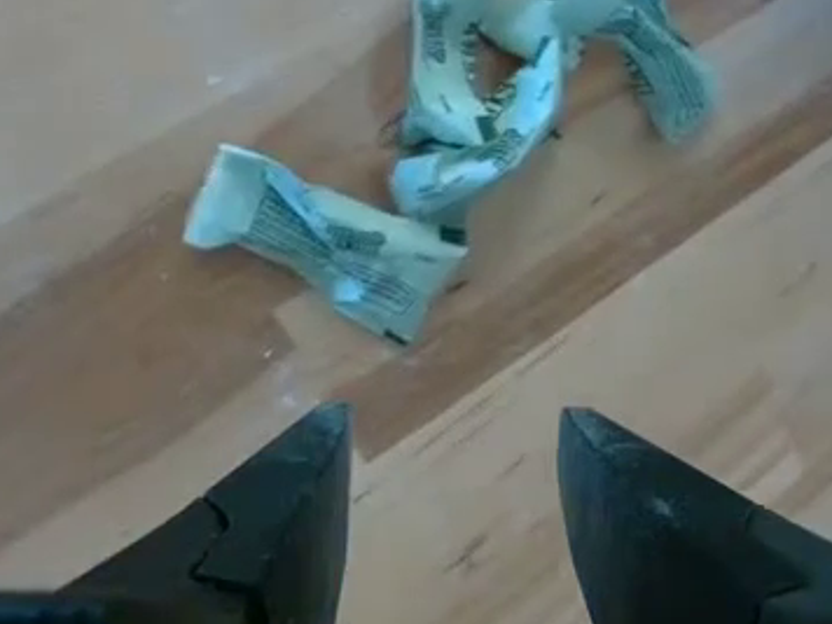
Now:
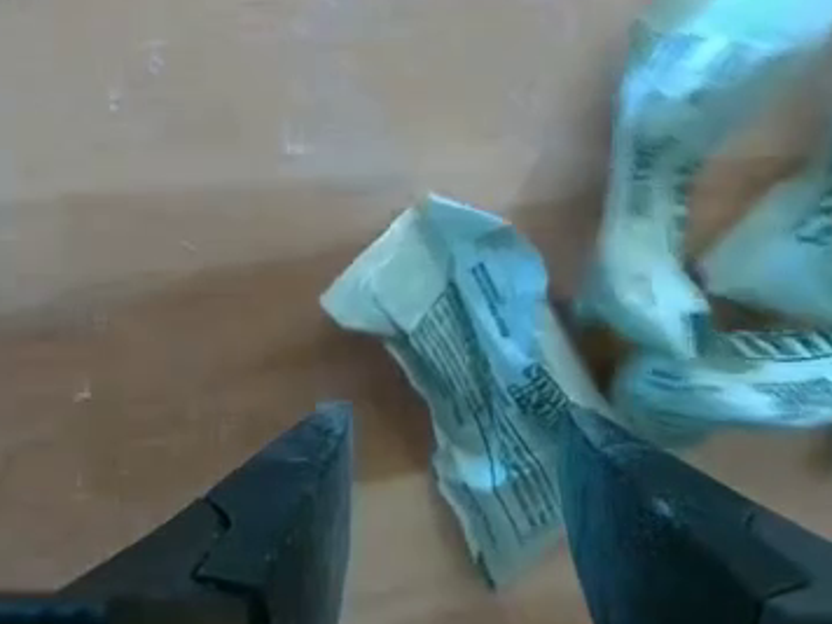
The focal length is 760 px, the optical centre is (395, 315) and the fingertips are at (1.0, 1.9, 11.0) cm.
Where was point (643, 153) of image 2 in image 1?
[433, 17]
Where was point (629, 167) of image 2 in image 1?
[425, 28]
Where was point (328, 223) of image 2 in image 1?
[234, 134]
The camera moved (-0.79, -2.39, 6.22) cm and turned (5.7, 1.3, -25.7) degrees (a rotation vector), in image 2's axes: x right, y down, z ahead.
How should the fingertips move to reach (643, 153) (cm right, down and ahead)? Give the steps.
Match in image 1: (433, 17)
Lens distortion: small
With the camera's turn undone = (433, 17) rotated by (-5.7, -1.3, 25.7) degrees = (520, 140)
Disparity in x = 520 - 643 = -123 px
Pixels from centre = 520 - 395 = 125 px
Depth = (focal length * move right - pixels from centre * move ahead) / disparity = (760 * (-0.79) - 125 * 6.22) / (-123) = (-600.4 - 777.5) / (-123) = -1377.9 / (-123) = 11.2 cm
Right of the camera = (x - centre x) * depth / focal length = (643 - 395) * 11.2 / 760 = 3.7 cm
Down from the camera = (y - centre y) * depth / focal length = (153 - 315) * 11.2 / 760 = -2.4 cm
Offset = (right, down, depth) - fingertips = (3.7, -2.4, 11.2) - (1.0, 1.9, 11.0) = (2.7, -4.3, 0.2) cm
Is that point where the fingertips would close? no
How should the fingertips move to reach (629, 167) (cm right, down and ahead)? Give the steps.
Match in image 1: (425, 28)
Lens distortion: small
With the camera's turn undone = (425, 28) rotated by (-5.7, -1.3, 25.7) degrees = (509, 146)
Disparity in x = 509 - 629 = -120 px
Pixels from centre = 509 - 395 = 114 px
Depth = (focal length * move right - pixels from centre * move ahead) / disparity = (760 * (-0.79) - 114 * 6.22) / (-120) = (-600.4 - 709.08) / (-120) = -1309.48 / (-120) = 10.9 cm
Right of the camera = (x - centre x) * depth / focal length = (629 - 395) * 10.9 / 760 = 3.4 cm
Down from the camera = (y - centre y) * depth / focal length = (167 - 315) * 10.9 / 760 = -2.1 cm
Offset = (right, down, depth) - fingertips = (3.4, -2.1, 10.9) - (1.0, 1.9, 11.0) = (2.4, -4.0, -0.1) cm
Is that point where the fingertips would close? no
